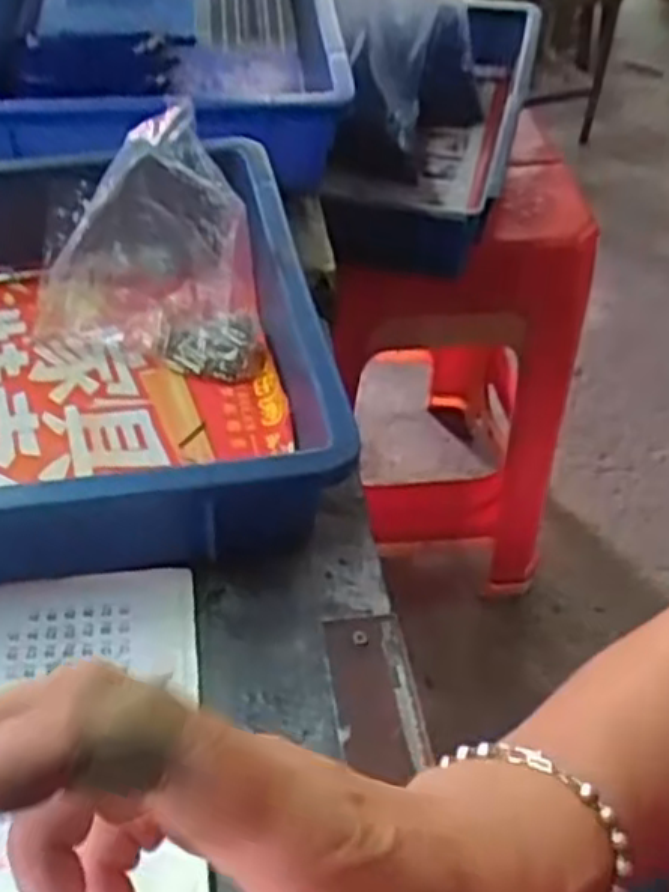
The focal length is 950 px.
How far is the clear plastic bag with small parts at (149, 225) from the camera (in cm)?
54.1
